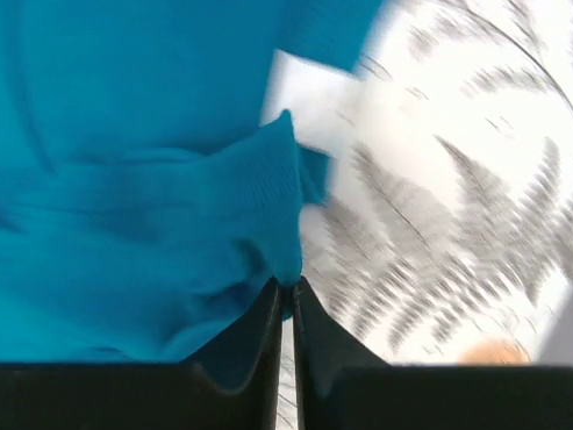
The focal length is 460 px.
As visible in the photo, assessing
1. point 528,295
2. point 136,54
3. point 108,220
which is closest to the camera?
point 136,54

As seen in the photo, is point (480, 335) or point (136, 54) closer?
point (136, 54)

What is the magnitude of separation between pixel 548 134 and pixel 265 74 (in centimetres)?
10.8

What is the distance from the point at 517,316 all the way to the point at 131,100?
0.191 meters

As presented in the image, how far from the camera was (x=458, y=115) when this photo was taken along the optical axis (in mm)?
162

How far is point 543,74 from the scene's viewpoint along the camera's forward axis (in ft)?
0.519

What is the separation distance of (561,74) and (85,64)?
0.159 m

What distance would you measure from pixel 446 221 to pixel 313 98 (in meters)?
0.075

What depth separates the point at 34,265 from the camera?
169 millimetres

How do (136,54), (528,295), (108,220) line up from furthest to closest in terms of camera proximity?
(528,295), (108,220), (136,54)

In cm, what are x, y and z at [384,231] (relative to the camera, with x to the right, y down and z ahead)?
(3.9, 0.7, 18.2)

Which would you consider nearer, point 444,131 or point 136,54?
point 136,54

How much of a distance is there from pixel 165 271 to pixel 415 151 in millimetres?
103

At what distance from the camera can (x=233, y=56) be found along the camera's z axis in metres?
0.143

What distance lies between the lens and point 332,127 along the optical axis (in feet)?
0.523

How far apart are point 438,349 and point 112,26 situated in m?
0.191

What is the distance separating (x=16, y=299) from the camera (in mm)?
173

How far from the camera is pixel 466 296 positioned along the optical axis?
20.3cm

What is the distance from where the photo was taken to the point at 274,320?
10.4cm

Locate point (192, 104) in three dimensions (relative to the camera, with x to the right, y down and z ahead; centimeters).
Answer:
(-3.0, -3.6, 14.8)

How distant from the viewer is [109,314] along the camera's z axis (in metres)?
0.179

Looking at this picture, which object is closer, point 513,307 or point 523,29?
point 523,29

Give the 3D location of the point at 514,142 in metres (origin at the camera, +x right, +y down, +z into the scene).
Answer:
(0.085, -0.027, 0.169)
